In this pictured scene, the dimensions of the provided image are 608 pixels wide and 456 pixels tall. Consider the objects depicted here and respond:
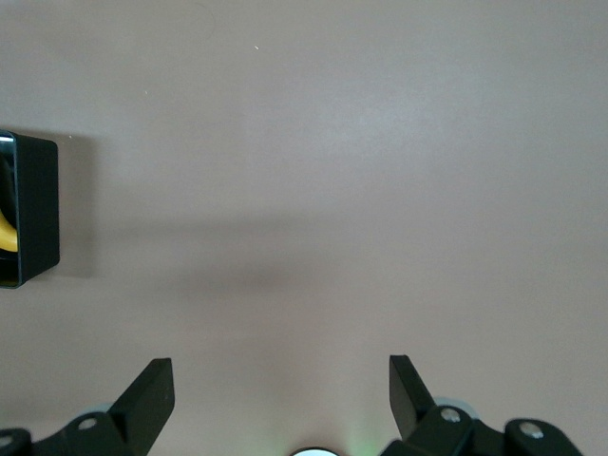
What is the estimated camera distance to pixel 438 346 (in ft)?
2.200

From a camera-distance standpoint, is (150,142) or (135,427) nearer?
(135,427)

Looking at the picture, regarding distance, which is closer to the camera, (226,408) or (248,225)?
(248,225)

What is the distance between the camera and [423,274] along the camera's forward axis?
64.7 centimetres

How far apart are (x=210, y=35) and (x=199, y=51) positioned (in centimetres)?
3.0

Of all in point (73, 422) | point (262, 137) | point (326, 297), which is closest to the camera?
point (73, 422)

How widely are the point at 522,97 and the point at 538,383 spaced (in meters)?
0.514

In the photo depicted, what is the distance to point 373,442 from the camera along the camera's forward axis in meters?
0.711

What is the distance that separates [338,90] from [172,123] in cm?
28.2

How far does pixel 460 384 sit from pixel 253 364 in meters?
0.390

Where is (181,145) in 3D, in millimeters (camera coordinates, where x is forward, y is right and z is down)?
(621, -211, -142)

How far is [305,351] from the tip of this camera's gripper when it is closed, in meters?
0.544

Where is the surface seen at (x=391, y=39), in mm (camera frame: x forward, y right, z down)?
(581, 136, -302)

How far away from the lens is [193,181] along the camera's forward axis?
632 millimetres

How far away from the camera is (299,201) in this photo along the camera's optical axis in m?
0.632

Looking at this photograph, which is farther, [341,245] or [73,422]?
[341,245]

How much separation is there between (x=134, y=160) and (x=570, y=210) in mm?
749

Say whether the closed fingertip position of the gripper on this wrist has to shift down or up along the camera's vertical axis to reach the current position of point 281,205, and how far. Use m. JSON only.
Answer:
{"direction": "up", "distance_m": 0.101}

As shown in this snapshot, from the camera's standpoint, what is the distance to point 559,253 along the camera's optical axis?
0.632 m

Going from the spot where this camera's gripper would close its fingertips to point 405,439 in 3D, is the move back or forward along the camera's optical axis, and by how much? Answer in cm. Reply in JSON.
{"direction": "back", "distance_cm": 7.6}

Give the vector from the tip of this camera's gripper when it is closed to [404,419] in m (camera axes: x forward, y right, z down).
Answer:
(-0.031, 0.046, 0.009)

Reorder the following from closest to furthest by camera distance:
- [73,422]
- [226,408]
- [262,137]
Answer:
[73,422], [262,137], [226,408]

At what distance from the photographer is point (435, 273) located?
0.646 metres

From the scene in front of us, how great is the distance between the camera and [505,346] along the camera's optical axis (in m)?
0.666

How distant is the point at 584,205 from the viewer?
616mm

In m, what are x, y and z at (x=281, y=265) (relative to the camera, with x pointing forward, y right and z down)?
(0.653, -0.044, 0.064)

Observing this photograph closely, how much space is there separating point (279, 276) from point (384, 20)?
456mm
